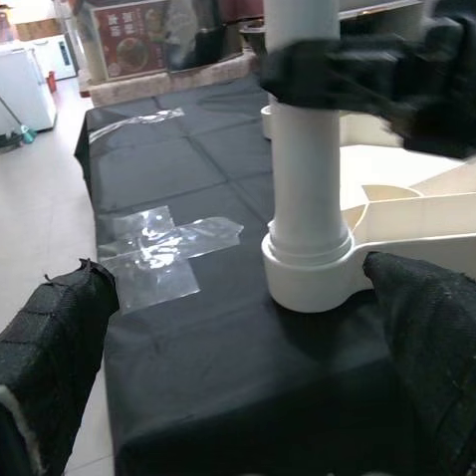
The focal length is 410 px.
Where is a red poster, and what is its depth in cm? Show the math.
Position in the image: (130, 28)
Endpoints: (101, 44), (163, 34)
Size in the image = √((163 − 101)² + (44 − 34)²) = 63 px
Real size ≈ 18.1 cm
Distance = focal length × real size / size in the image = 410 × 18.1 / 63 = 117.8 cm
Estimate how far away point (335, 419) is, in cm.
23.2
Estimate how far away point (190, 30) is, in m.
1.210
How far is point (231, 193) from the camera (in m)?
0.438
